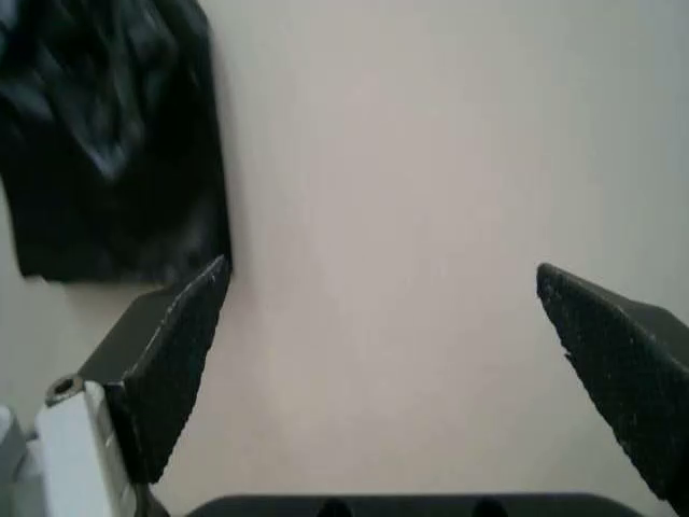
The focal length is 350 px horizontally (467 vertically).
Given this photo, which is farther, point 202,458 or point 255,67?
point 202,458

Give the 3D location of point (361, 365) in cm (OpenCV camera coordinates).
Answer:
(3.6, 12.2, 54.6)

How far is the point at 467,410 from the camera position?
0.55 m

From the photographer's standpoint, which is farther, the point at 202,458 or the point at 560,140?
the point at 202,458

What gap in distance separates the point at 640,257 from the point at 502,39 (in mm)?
297

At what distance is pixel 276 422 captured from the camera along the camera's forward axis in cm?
58.5

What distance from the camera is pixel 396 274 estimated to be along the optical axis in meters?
0.51

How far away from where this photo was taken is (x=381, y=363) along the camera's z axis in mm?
542

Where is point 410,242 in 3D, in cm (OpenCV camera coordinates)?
(10.3, -2.0, 49.6)

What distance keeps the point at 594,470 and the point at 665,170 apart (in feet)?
1.16

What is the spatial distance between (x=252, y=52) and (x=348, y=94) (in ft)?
0.44

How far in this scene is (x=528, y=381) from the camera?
20.70 inches

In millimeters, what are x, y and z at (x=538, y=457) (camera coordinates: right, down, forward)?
(323, 235, 552)

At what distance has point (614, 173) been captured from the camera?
450 mm

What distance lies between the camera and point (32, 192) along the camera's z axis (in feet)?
1.53

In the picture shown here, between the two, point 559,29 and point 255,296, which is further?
point 255,296

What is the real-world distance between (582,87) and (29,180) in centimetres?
72.5

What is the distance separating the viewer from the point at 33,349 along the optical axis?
1.945 feet

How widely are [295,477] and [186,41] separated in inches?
20.71

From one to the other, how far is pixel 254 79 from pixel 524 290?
43.8 centimetres

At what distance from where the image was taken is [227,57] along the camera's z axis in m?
0.46
